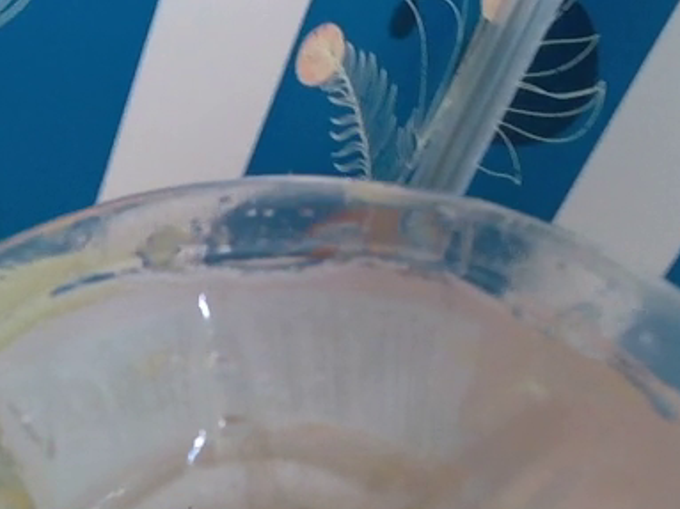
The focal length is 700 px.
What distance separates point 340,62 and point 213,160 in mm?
132

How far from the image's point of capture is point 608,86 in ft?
2.164

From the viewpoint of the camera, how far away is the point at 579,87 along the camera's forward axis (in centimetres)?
67.4

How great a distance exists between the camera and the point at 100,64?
15.84 inches

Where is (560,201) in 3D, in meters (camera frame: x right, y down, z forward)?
(0.210, -0.051, 0.689)

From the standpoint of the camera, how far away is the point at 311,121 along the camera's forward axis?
56.9cm

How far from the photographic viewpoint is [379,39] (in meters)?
0.578

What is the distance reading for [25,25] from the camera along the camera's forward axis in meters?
0.357

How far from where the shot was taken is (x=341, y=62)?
0.559 m

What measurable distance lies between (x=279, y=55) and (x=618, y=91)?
0.332 metres

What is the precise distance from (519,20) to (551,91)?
0.074 metres

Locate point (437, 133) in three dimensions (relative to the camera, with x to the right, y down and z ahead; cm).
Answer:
(9.8, -12.3, 72.5)

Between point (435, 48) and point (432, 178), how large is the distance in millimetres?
147

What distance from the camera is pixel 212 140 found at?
0.500 meters

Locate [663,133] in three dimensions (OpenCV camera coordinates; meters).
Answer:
(0.282, -0.106, 0.634)

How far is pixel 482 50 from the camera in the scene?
0.698 m

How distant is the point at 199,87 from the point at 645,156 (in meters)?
0.407
